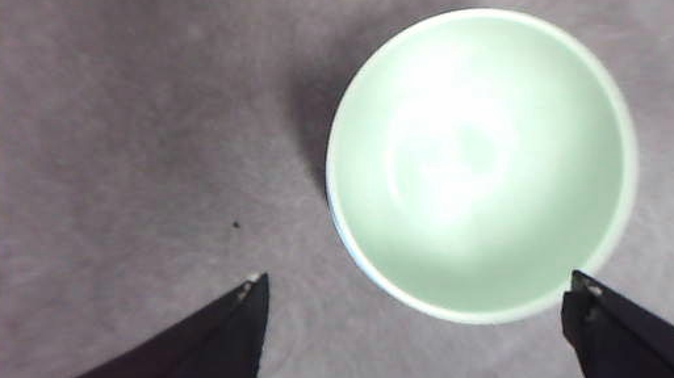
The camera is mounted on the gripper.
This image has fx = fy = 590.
How deep is the top green bowl located at (481, 166) relative to the fingertips, in the gripper's pointing direction? No need to be exact. Say it as you would aloud.
twenty-one centimetres
How much do the fingers need to go left or right to get in line with the top green bowl located at (481, 166)? No need to be exact. Say it as you would aloud.
four centimetres right
